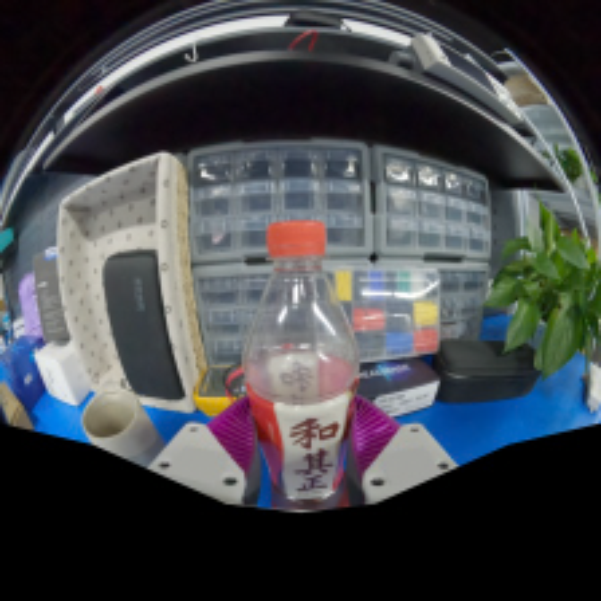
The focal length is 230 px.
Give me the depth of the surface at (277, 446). About 10.6 cm.
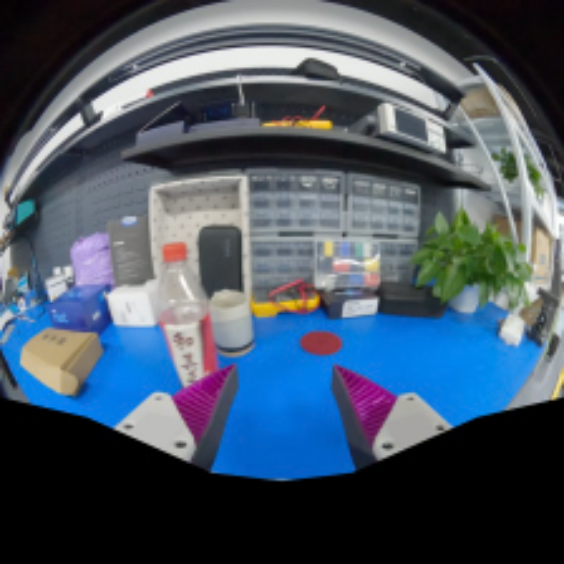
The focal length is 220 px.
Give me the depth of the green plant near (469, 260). About 39.8 cm.
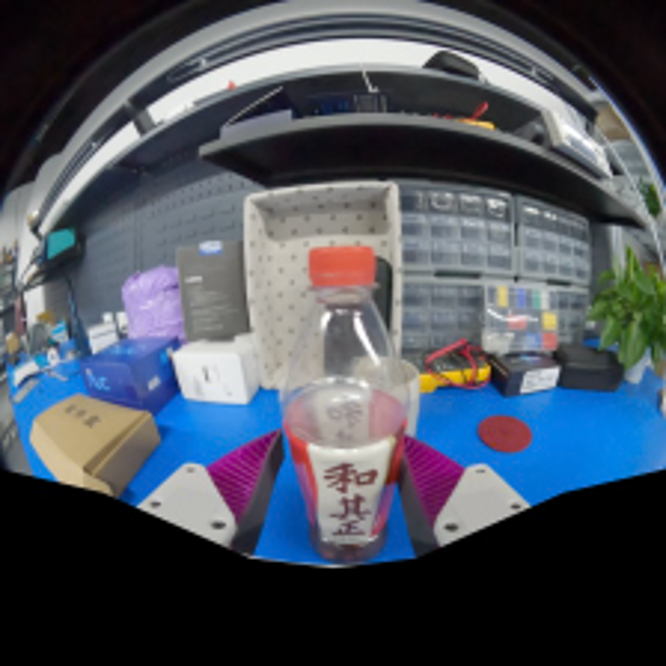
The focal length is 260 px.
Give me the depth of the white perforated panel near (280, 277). About 48.3 cm.
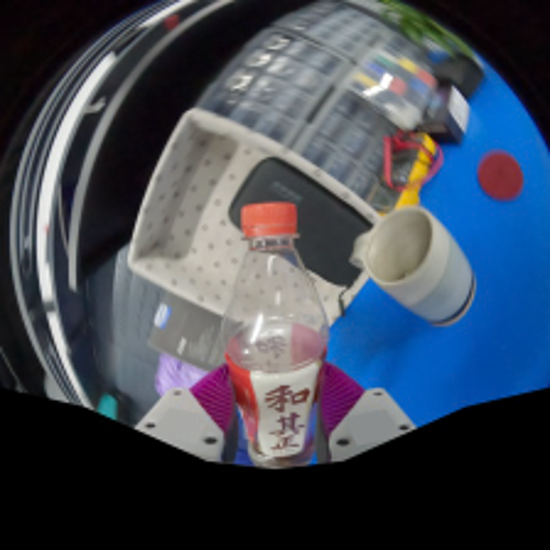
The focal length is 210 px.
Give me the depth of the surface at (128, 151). About 24.1 cm.
